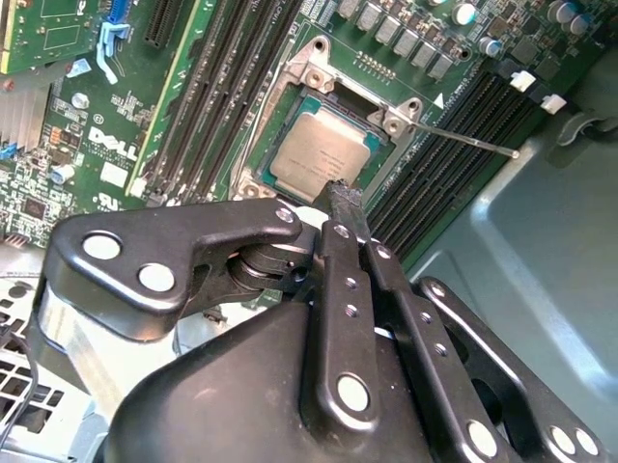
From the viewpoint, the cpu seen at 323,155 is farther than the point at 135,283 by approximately 13.3 centimetres.
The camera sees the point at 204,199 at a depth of 22.0 centimetres.
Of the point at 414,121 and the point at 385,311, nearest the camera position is the point at 385,311.
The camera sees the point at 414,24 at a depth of 17.4 centimetres.
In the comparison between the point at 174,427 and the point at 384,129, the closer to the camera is the point at 174,427.
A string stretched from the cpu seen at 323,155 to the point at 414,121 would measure 5.0 centimetres.
